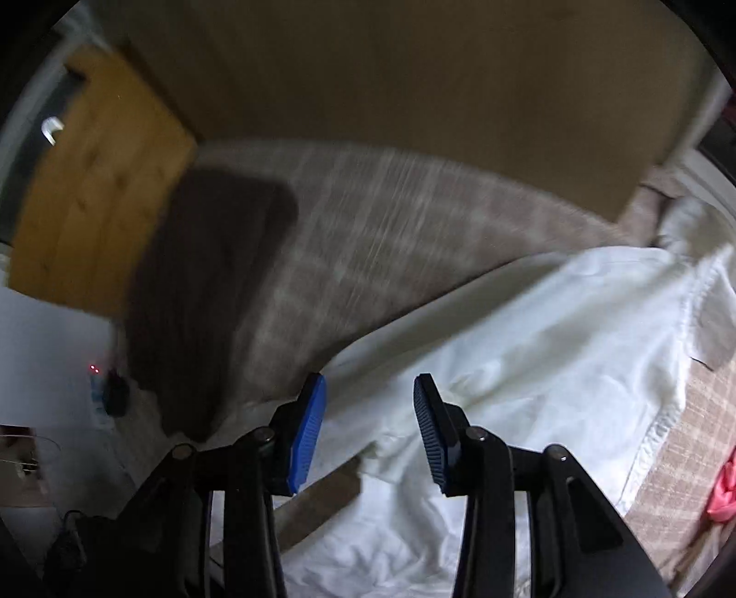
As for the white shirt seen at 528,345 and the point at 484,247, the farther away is the point at 484,247.
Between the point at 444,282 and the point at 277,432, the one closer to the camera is the point at 277,432.
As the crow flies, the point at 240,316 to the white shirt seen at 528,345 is 240 mm.
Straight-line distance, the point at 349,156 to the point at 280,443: 248 mm.
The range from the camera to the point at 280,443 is 75 mm.
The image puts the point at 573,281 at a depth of 152 mm.
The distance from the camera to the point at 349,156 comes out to 241 mm.
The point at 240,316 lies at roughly 247 mm from the camera.
